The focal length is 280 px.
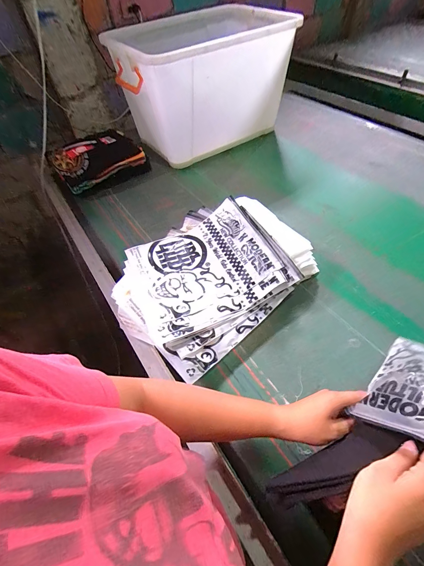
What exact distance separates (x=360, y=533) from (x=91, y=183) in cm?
104.9

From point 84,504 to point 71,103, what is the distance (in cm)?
196.7

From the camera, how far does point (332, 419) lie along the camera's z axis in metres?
0.380

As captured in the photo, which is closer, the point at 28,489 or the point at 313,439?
the point at 28,489

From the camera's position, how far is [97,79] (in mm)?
1619

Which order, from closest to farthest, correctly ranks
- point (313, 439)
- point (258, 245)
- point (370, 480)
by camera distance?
1. point (370, 480)
2. point (313, 439)
3. point (258, 245)

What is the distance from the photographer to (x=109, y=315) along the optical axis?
0.995 metres

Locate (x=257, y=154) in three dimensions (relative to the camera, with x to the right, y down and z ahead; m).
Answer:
(0.170, -0.482, 1.066)

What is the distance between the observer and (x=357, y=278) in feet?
2.286

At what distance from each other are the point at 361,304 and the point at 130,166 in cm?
88.5

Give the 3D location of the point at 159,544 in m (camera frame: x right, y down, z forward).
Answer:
(-0.039, 0.197, 0.213)

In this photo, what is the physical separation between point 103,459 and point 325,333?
0.504 m

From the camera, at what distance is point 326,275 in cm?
69.8

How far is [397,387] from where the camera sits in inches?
13.79

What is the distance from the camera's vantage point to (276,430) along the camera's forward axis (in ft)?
1.252

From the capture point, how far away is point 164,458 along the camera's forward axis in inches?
10.09

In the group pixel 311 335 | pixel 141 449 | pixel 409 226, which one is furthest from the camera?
pixel 409 226

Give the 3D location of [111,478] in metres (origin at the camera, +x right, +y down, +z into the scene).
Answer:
(-0.075, 0.146, 0.212)

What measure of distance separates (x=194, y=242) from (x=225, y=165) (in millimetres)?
454

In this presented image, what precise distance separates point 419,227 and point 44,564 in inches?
39.15

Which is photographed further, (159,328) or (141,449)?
(159,328)

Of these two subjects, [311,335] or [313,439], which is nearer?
[313,439]

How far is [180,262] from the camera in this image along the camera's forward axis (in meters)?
0.703
